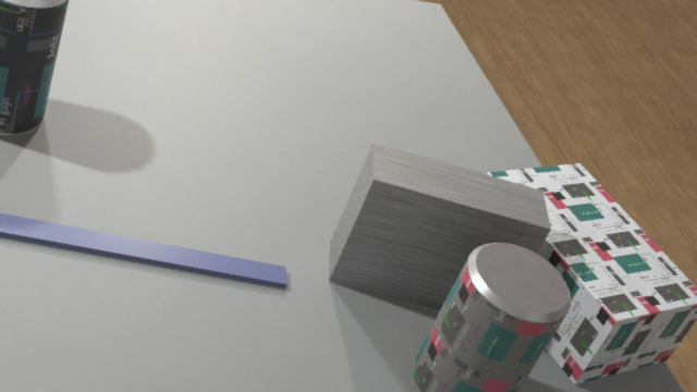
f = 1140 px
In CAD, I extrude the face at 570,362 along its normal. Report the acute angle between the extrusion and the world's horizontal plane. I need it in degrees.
0 degrees
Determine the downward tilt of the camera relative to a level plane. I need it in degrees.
35 degrees
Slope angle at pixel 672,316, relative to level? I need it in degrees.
90 degrees
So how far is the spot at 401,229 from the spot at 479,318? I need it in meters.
0.114 metres
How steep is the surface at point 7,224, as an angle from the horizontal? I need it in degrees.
0 degrees
